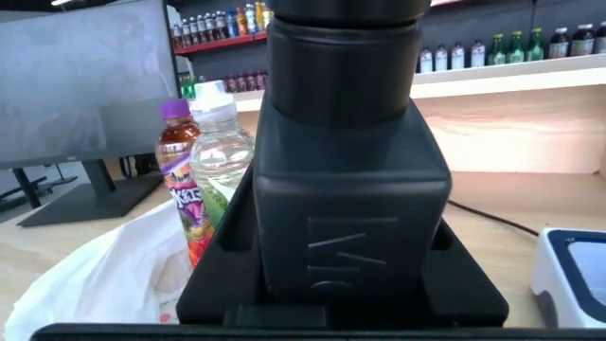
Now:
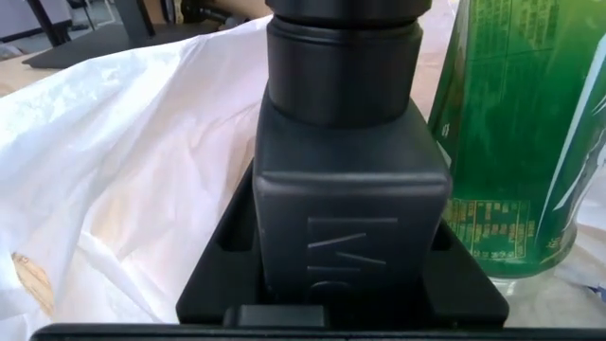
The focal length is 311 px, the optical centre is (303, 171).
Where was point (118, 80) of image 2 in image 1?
[95, 243]
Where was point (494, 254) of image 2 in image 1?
hidden
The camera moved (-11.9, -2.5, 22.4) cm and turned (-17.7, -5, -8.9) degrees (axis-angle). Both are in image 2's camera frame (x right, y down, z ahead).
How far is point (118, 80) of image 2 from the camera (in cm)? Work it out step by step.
In image 1: (95, 243)
Lens distortion: small
Corrected for the turn = (95, 243) rotated by (17.7, 5, 8.9) degrees = (133, 116)
Parallax in y = 116 - 80 = 36 px
Pixels from centre = 116 - 171 = -55 px
Depth = (focal length * move down - pixels from centre * move ahead) / parallax = (311 * (-2.5) - (-55) * 22.4) / 36 = (-777.5 - (-1232)) / 36 = 454.5 / 36 = 12.6 cm
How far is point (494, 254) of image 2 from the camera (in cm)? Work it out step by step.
In image 1: hidden, so can't triangulate
Depth: about 11.4 cm
